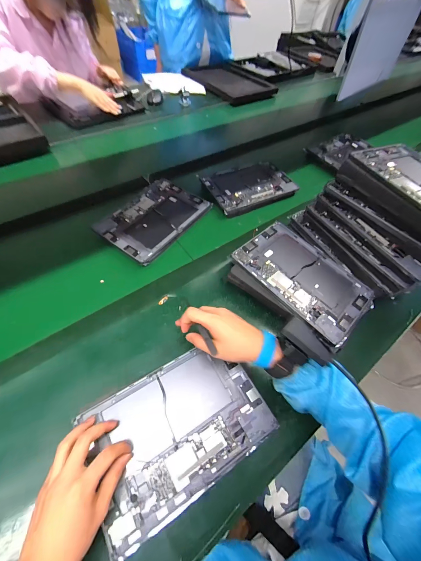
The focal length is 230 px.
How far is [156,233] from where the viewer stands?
0.550 meters

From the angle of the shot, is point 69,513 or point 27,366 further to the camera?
point 27,366

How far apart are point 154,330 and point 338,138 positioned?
93.7 cm

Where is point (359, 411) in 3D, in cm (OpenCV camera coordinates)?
(18.8, 16.5, 29.4)

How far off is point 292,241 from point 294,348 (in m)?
0.297

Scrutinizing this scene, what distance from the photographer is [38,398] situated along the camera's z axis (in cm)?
37.5

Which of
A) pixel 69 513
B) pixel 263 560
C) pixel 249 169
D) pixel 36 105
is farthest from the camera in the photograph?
pixel 36 105

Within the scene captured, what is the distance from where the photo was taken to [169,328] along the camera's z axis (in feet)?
1.469

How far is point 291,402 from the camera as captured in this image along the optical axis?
0.335 m

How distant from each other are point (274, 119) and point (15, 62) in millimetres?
1100

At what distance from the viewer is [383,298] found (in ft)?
1.519

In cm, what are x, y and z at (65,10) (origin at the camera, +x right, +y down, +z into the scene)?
(-52.2, -97.3, 84.0)

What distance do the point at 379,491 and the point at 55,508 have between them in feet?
1.174

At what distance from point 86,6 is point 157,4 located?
458mm

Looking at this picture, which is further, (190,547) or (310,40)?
(310,40)

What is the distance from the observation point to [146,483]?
1.010 ft

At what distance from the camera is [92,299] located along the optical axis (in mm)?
493

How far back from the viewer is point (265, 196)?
2.131 ft

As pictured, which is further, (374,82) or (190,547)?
(374,82)

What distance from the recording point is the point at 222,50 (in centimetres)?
114.8

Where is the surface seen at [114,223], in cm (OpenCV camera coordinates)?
(-22.7, -13.4, 55.1)

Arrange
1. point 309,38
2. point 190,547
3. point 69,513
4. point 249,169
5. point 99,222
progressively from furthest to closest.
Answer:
1. point 309,38
2. point 249,169
3. point 99,222
4. point 190,547
5. point 69,513

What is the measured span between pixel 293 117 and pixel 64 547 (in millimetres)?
1614
